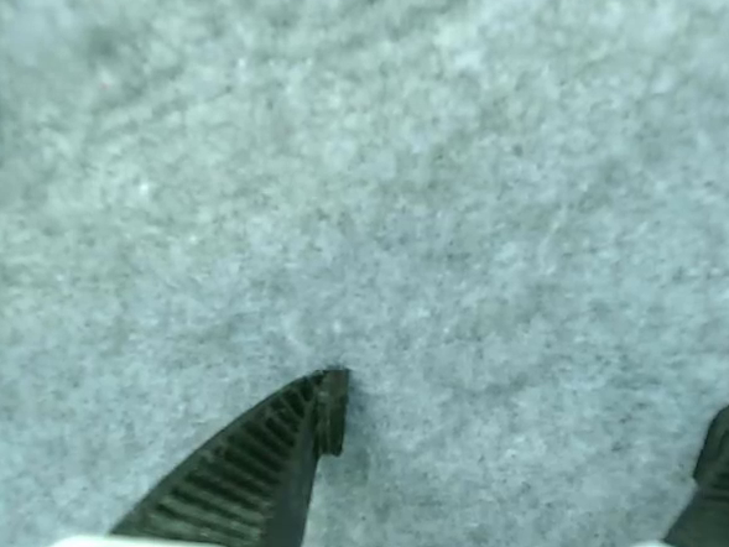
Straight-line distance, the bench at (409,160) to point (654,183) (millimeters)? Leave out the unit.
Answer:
53
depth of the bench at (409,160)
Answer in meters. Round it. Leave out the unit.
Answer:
0.12
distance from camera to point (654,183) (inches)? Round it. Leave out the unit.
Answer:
5
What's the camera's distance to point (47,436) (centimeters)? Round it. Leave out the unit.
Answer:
15
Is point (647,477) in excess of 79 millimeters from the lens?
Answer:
yes
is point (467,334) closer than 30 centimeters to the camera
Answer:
yes
